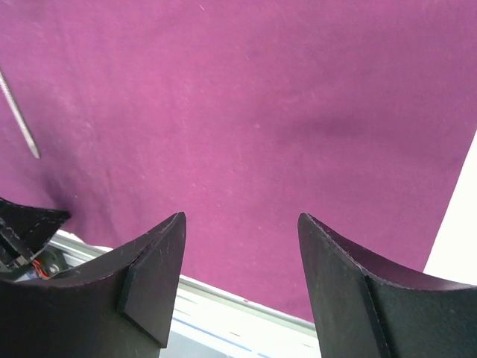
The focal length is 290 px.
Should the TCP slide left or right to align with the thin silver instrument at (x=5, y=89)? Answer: Left!
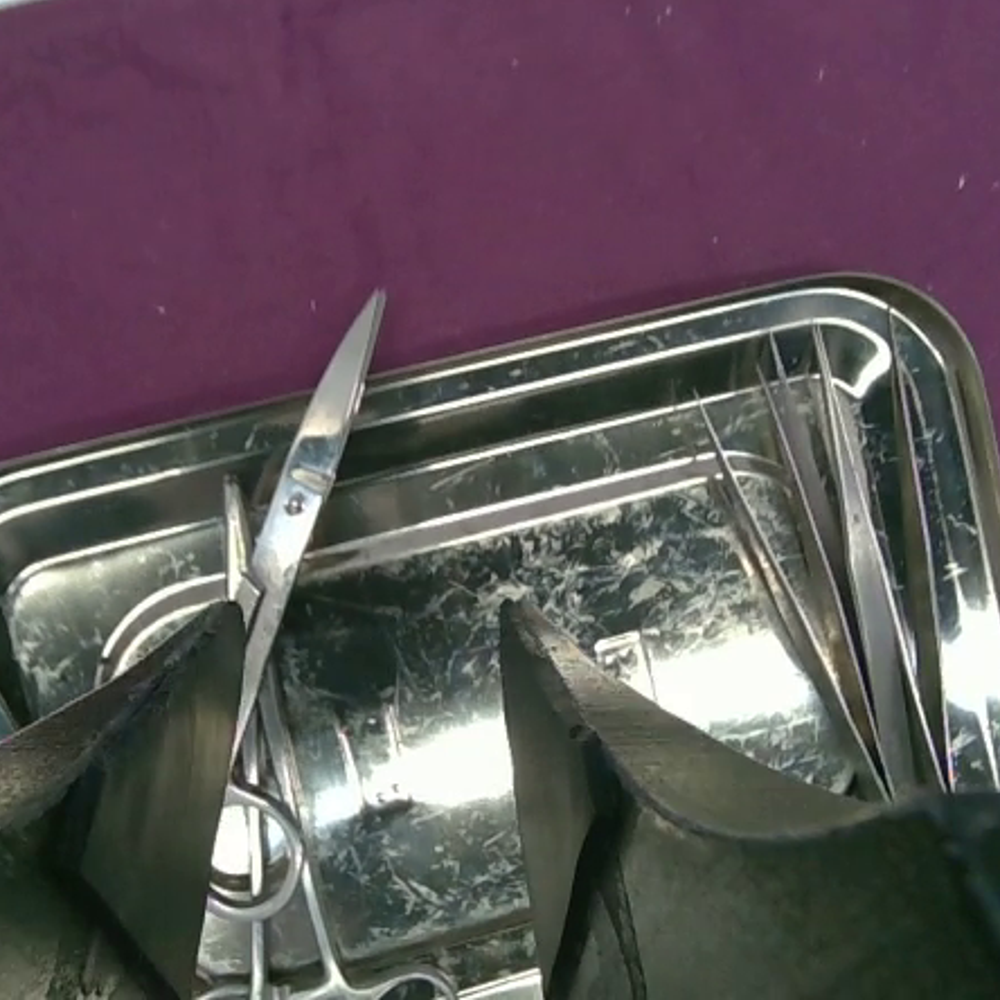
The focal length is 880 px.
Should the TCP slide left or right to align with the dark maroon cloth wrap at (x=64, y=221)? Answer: Left!
